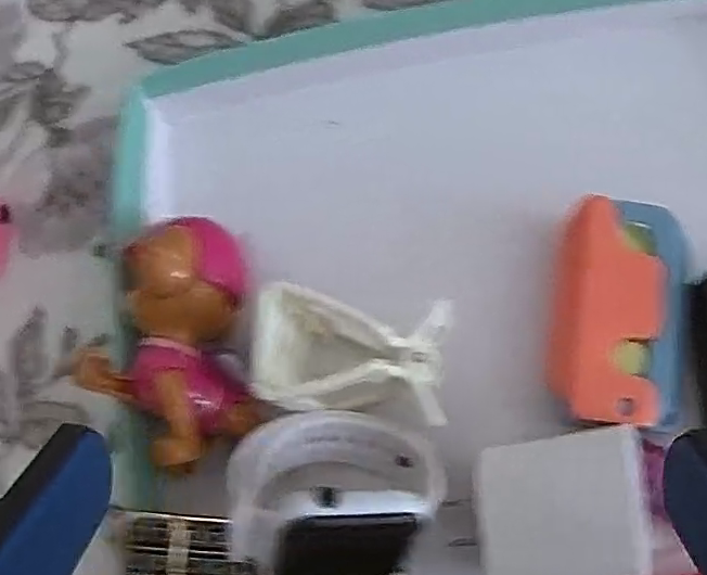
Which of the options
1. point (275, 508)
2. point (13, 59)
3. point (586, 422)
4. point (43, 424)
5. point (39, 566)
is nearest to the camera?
point (39, 566)

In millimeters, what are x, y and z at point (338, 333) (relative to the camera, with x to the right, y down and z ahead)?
(-4, 12, 175)

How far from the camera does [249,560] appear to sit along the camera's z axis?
165mm

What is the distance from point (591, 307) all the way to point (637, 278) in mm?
18

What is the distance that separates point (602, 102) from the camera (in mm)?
229

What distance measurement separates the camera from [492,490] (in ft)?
0.56

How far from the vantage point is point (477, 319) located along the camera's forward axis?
0.21m

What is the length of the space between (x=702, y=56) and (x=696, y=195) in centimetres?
6.3

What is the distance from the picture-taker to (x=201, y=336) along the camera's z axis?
0.641 feet

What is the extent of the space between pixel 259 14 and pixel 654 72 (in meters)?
0.17

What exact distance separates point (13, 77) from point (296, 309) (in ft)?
0.71

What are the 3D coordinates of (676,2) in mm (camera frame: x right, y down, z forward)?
(127, -111, 223)

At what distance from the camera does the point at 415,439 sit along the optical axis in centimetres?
19.3

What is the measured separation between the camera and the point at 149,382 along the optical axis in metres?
0.18

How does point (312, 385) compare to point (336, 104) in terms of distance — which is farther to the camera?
point (336, 104)

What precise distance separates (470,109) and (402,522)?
0.15 metres

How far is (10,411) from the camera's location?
0.763 feet

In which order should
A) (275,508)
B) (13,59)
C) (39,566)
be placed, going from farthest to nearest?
(13,59)
(275,508)
(39,566)

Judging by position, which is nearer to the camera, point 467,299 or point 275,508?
point 275,508

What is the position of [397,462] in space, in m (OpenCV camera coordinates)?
(0.013, 0.052, 0.194)

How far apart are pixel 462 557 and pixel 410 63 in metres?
0.18

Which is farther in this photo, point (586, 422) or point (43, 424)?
point (43, 424)

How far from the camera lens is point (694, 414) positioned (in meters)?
0.19
